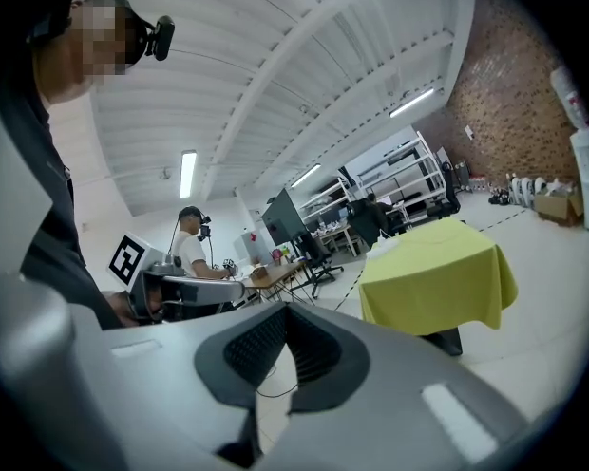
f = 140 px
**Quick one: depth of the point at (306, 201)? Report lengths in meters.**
I'd estimate 5.190 m.

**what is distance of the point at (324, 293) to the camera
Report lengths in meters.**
About 2.164 m from the camera.

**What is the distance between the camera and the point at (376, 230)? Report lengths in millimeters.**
Somewhere near 1558 mm.

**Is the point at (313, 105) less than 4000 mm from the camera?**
yes

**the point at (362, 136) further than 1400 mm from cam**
yes

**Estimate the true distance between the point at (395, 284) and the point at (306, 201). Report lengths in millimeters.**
Roughly 4904 mm in a straight line.

